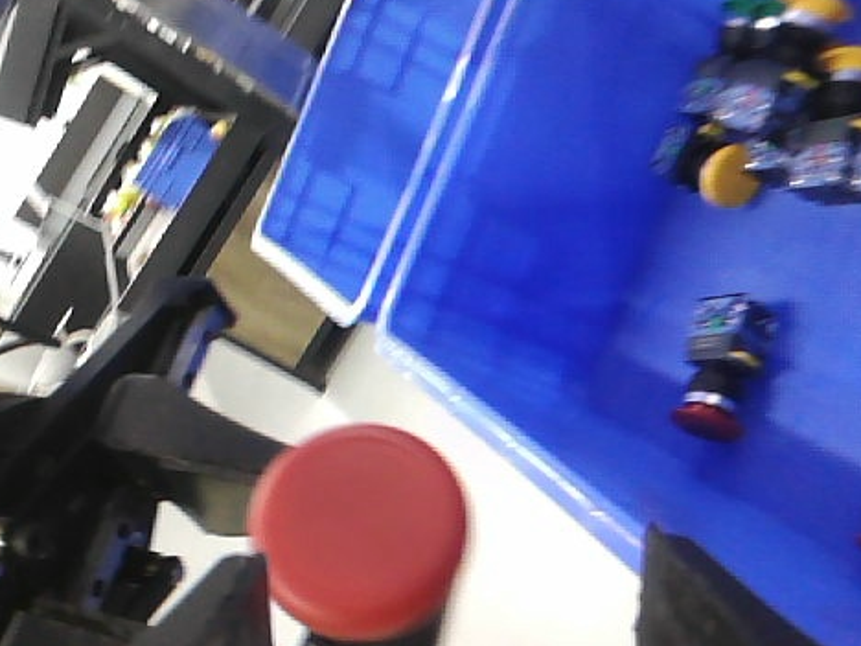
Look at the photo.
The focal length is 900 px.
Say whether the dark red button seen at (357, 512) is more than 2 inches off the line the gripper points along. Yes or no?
no
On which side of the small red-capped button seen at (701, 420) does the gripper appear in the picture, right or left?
left
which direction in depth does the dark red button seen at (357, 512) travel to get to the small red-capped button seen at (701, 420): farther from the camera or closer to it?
farther
